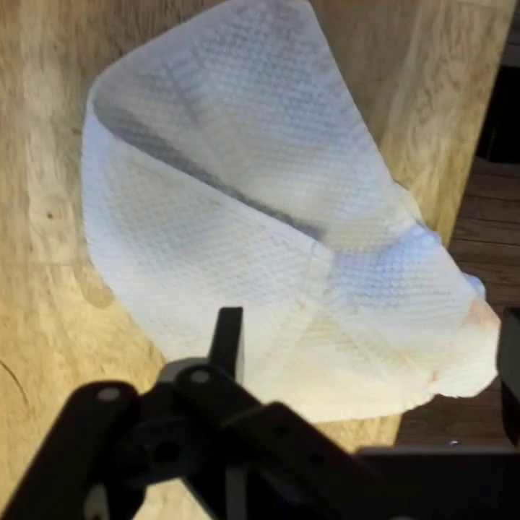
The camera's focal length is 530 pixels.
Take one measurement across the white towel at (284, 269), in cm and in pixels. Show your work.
Real size: about 25.8 cm
Edges: (145, 43), (375, 416)
Apparent size = sqrt((375 - 145)^2 + (416 - 43)^2) = 438 px
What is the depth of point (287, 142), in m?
0.272
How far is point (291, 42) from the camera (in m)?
0.255
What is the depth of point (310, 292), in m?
0.281
